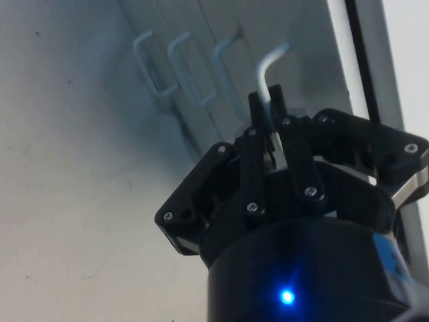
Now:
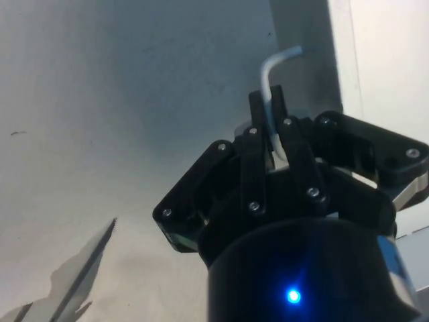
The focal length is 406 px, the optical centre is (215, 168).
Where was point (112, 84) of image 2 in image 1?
out of view
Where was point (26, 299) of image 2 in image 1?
out of view
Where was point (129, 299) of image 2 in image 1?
out of view
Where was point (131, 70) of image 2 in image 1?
out of view
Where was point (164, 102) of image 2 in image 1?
out of view
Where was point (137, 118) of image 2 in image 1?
out of view
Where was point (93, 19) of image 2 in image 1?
out of view
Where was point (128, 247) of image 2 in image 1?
out of view
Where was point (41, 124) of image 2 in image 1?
out of view
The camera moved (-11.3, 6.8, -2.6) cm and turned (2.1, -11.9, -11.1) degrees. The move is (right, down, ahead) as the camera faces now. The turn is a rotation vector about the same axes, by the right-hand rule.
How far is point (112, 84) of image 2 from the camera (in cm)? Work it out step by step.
In image 1: out of view, so can't triangulate
Depth by eye: about 47.3 cm
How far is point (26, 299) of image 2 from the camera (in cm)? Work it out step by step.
In image 1: out of view, so can't triangulate
Depth by eye: about 52.1 cm
